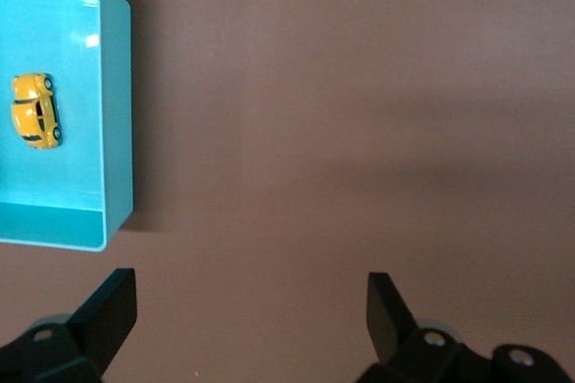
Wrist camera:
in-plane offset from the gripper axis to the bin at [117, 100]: 192 mm left and 90 mm up
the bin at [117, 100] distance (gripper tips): 400 mm
